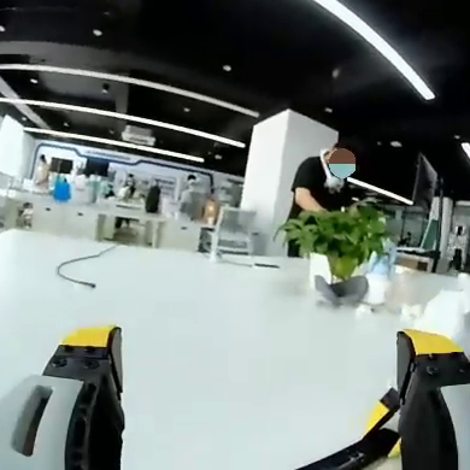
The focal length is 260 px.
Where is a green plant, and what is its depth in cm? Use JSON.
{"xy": [351, 234], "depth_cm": 74.3}
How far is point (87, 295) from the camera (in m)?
0.44
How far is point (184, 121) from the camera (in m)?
4.46
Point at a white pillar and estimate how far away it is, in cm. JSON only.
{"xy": [287, 137], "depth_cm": 338.8}
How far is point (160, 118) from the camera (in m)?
4.34
